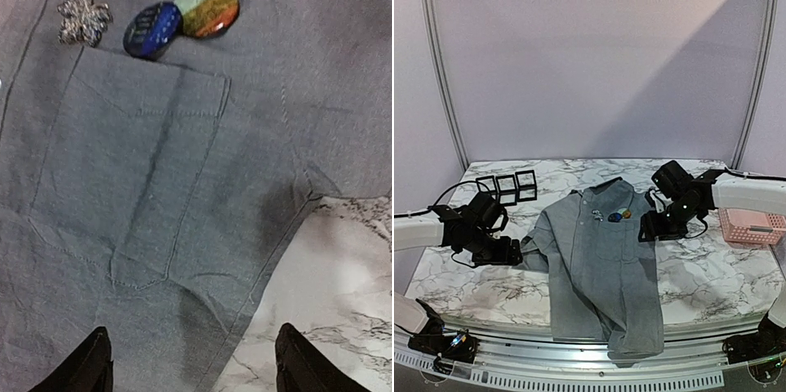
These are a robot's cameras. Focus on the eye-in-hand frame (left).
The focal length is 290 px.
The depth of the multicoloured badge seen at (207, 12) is 14.8 cm.
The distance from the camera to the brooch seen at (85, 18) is 16.5 cm.
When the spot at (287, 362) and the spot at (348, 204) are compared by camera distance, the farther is the spot at (348, 204).
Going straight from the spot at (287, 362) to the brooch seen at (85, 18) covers 22.8 cm.
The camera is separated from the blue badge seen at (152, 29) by 15.6 cm.
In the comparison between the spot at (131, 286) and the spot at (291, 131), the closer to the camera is the spot at (291, 131).
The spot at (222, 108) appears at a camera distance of 15.5 cm.
